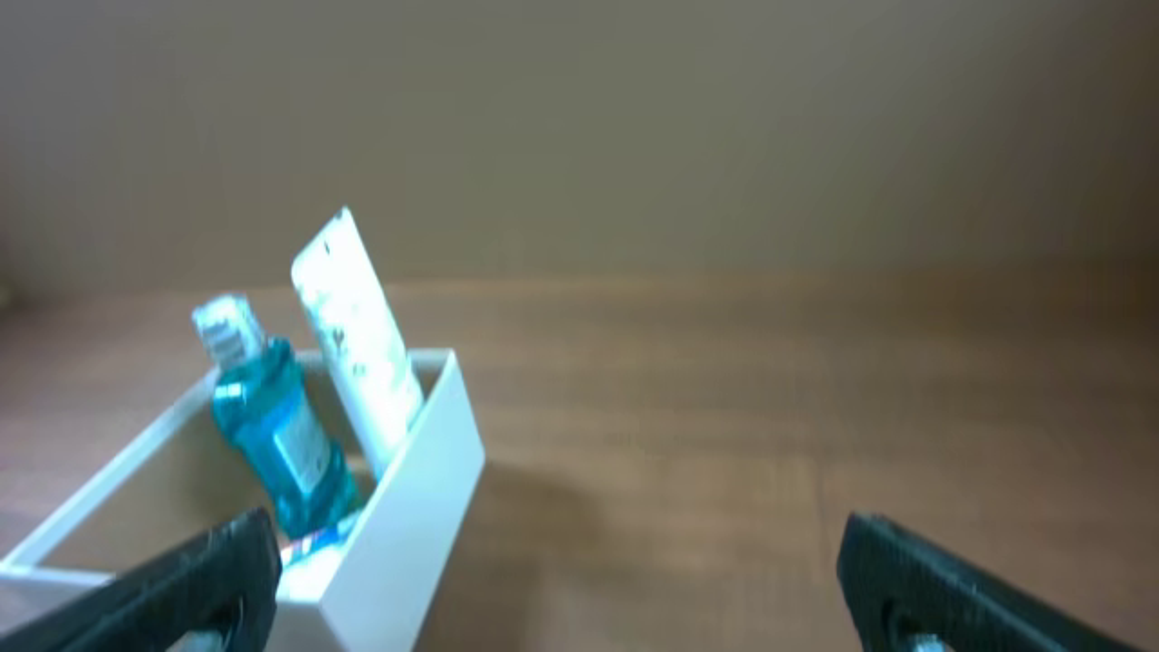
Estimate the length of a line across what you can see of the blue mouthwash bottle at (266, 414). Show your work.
Physical size: about 5.4 cm
Edges: (224, 435), (305, 395)
Size in pixels = sqrt((305 - 224)^2 + (435 - 395)^2) = 90 px
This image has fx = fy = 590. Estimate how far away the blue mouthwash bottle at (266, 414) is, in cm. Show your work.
Distance = focal length * physical size / size in pixels = 590 * 5.4 / 90 = 35.4 cm
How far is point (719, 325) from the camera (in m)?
0.568
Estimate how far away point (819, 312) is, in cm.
56.3
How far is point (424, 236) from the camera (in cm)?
70.4
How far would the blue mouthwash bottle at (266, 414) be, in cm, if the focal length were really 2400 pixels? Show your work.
Distance = focal length * physical size / size in pixels = 2400 * 5.4 / 90 = 144.0 cm
